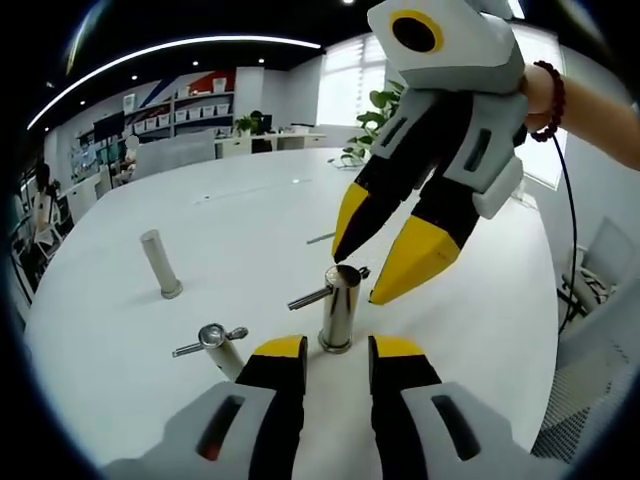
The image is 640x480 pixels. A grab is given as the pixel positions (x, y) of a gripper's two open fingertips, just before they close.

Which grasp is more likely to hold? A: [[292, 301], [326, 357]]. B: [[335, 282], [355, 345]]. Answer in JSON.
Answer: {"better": "A", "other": "blocked"}

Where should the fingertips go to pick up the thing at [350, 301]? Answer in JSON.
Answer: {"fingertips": [[262, 325], [377, 308]]}

